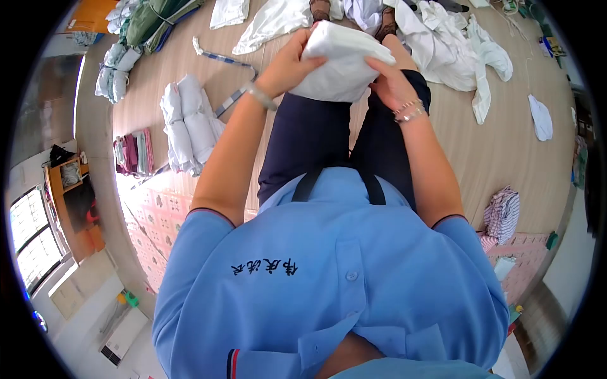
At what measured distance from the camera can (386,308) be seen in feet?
0.445

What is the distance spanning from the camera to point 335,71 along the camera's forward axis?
282 mm

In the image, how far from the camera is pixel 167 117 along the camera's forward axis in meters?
0.584

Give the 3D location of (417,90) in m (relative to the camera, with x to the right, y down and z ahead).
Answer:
(0.268, -0.239, 0.363)

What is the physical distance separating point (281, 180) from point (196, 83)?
0.608m

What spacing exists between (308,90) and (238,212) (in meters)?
0.248

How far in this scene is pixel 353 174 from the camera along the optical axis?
354 millimetres

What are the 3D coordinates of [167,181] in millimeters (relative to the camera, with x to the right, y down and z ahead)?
(-770, -47, 879)

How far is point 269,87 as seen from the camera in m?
0.245

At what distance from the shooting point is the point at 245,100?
0.261 m

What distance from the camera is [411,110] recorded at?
0.961ft

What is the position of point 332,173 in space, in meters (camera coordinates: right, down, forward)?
(0.047, -0.029, 0.348)

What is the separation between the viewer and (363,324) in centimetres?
12.9

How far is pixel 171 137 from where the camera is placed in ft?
1.961
